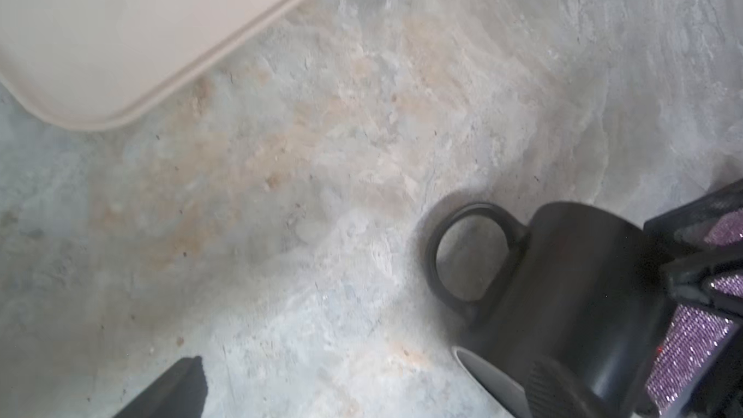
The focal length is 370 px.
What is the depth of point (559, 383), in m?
0.081
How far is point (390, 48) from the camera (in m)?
0.242
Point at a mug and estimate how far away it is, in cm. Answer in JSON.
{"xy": [575, 302], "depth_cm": 17.5}
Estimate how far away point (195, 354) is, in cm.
17.9
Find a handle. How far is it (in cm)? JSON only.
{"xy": [491, 211], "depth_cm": 23.2}
